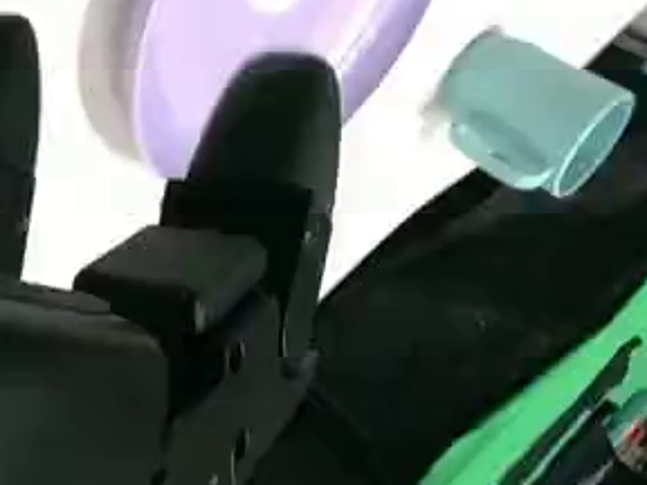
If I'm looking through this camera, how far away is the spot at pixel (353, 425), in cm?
Approximately 92.2 cm.
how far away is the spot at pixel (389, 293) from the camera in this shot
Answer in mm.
Approximately 993 mm.
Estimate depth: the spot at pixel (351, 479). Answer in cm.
Approximately 90.3 cm.
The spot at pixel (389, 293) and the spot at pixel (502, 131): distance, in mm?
Approximately 452 mm.
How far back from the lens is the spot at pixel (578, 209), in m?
Approximately 1.086 m.
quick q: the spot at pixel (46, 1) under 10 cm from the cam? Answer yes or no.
No.
